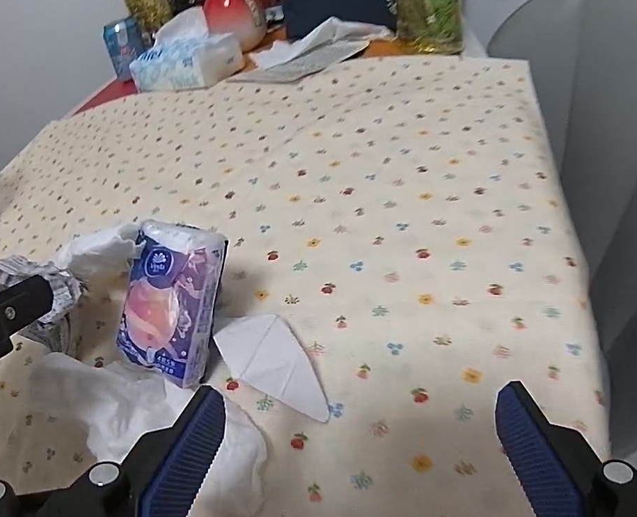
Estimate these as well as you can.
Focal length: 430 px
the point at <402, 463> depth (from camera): 158 mm.
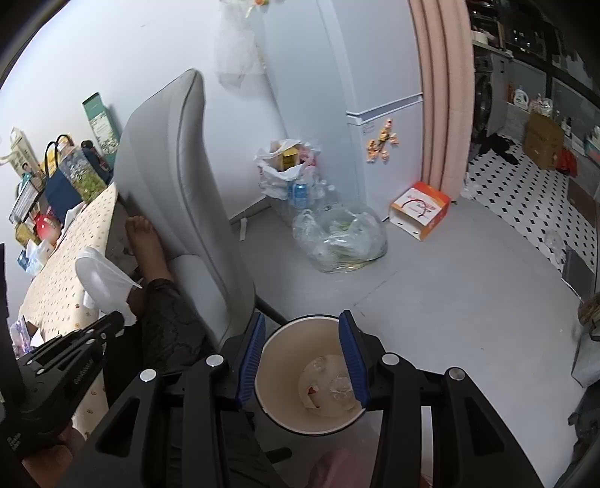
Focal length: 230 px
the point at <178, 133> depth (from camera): 261 mm.
